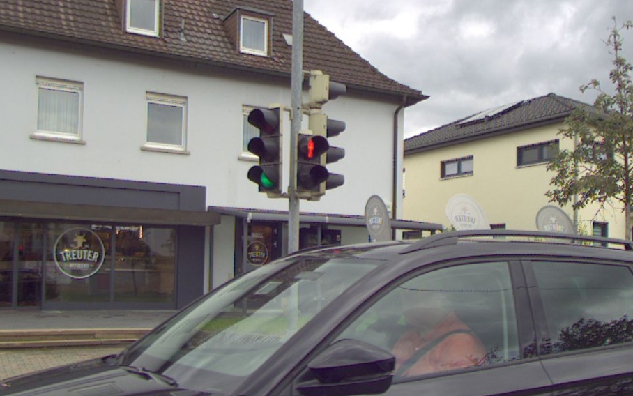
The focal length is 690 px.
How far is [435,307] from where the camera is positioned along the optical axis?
9.63 feet

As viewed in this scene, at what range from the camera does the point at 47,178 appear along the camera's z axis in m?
16.5

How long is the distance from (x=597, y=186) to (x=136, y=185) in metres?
11.5

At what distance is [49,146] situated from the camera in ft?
54.2

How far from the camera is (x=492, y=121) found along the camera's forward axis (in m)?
27.6

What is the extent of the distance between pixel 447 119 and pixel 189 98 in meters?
18.7

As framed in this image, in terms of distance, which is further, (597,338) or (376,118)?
(376,118)

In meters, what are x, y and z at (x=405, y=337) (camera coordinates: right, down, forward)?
(0.40, 0.60, 3.05)

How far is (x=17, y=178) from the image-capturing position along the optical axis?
16.2 metres

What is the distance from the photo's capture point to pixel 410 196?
104 ft

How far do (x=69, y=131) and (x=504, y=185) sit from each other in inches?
666

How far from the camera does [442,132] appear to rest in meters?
30.3

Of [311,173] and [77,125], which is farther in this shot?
[77,125]

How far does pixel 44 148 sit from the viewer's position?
54.1 ft

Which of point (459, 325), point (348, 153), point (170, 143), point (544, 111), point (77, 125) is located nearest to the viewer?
point (459, 325)

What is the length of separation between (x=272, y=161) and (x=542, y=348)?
4.41 metres

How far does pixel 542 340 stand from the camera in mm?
2630

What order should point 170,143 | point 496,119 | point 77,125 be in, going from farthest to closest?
point 496,119 → point 170,143 → point 77,125

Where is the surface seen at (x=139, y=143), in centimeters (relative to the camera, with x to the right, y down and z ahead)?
(-454, -131, 1759)

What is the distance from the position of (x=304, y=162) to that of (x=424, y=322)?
12.7 feet

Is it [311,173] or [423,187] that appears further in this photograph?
[423,187]

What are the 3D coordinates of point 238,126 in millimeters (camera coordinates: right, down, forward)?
(-2155, -1866, 18971)

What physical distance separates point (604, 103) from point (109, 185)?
1161 cm
